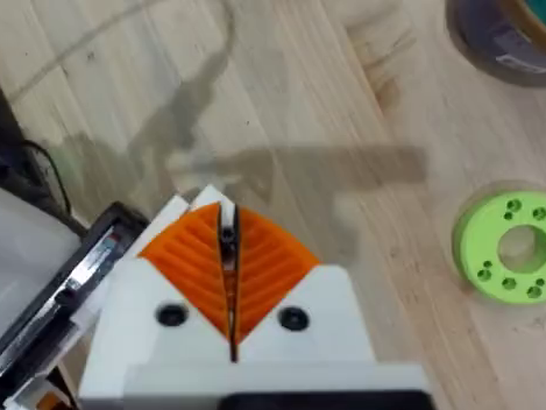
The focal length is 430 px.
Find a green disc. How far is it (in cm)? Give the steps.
Location: (538, 275)
Edges: (519, 191), (519, 303)
Apparent span = 303 - 191 = 112 px
Actual span ~ 8.7 cm
Depth = focal length * actual span / apparent span = 430 * 8.7 / 112 = 33.4 cm
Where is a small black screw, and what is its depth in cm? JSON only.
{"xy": [292, 316], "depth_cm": 11.7}
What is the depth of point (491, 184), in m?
0.338
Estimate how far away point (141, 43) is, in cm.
35.9
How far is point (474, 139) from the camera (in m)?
0.336
